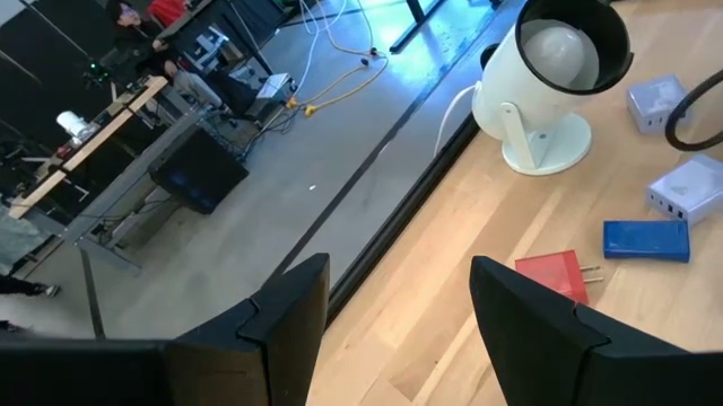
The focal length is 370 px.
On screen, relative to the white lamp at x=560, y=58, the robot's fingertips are lower.
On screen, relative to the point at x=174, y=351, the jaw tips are higher.
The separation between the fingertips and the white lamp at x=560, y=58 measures 340 mm.
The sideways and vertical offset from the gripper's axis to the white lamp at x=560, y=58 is 177 mm to the right and 71 mm up.
